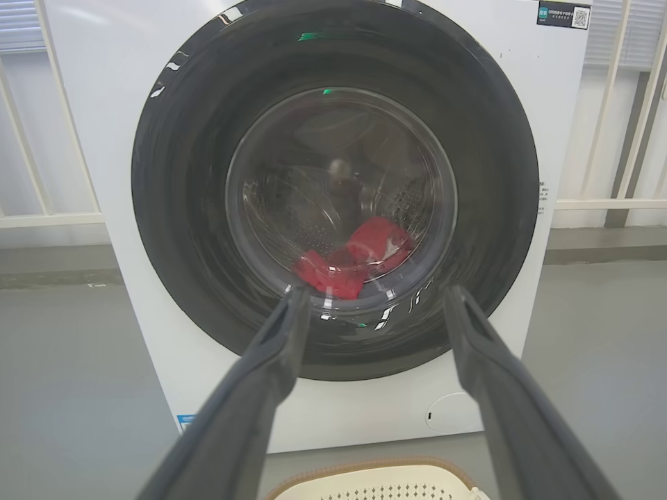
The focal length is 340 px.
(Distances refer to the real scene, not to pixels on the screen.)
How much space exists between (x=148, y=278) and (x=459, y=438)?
22.50 inches

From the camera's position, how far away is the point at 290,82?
36.4 centimetres

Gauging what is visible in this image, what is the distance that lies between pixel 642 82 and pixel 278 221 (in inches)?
52.09

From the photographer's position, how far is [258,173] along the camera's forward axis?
47.0 centimetres

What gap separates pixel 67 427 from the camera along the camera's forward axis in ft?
2.37

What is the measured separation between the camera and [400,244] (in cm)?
53.5

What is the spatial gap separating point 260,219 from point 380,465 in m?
0.37

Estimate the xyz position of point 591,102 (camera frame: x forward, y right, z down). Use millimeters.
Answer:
(1037, 877, -506)

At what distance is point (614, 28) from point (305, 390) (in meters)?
1.33

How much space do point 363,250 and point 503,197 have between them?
23.5cm

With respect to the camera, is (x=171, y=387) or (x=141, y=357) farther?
(x=141, y=357)

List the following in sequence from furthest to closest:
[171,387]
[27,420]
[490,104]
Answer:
[27,420] → [171,387] → [490,104]

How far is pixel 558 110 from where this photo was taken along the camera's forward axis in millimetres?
376

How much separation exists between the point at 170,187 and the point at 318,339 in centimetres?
26.5

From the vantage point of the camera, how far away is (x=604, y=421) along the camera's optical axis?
593mm

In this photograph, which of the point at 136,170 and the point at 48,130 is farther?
the point at 48,130

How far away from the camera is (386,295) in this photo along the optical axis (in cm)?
50.3

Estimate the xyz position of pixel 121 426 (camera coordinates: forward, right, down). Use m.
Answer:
(0.714, -0.413, 0.346)

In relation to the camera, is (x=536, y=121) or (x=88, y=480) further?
(x=88, y=480)

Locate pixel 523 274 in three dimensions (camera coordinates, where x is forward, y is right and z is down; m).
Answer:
(0.459, 0.271, 0.036)

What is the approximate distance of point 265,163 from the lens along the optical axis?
46.4 centimetres

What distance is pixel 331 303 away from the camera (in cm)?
51.3

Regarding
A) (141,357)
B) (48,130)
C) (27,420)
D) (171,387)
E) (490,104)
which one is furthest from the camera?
(48,130)
